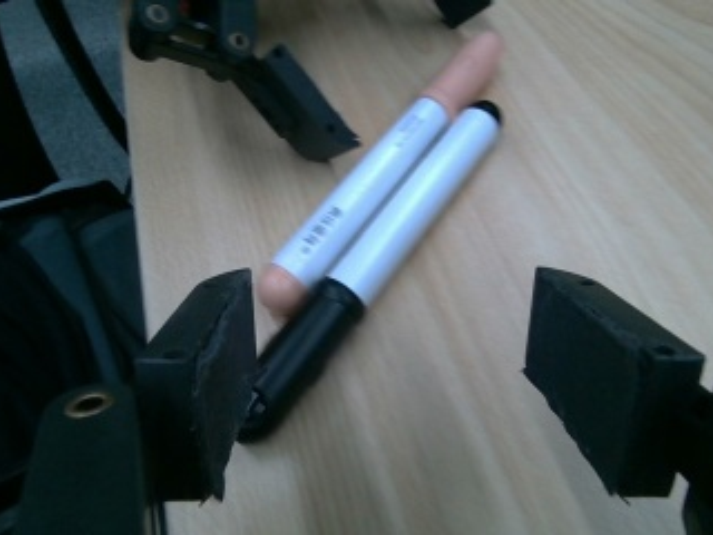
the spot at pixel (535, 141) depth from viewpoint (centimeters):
17.5
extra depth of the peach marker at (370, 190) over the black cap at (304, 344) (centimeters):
2.6
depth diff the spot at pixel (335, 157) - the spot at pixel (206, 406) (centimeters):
9.5
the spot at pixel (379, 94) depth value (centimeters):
19.2
